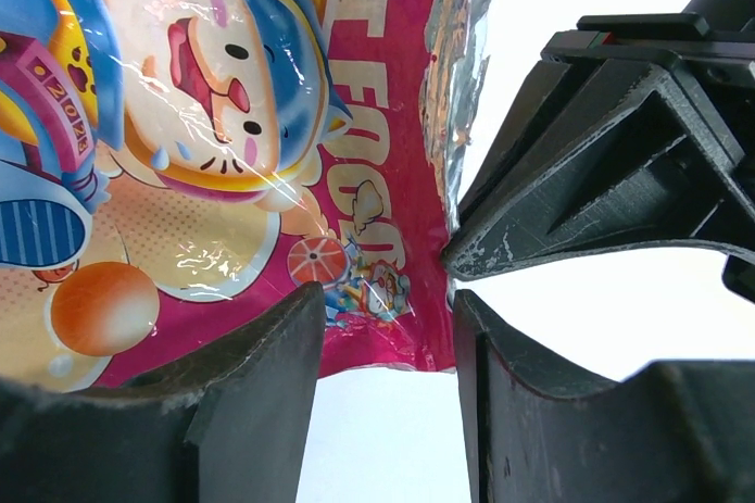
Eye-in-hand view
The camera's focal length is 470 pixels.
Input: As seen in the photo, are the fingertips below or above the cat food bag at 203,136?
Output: Below.
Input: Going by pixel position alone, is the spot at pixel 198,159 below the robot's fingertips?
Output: No.
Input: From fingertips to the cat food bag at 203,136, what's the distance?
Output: 7.3 cm.
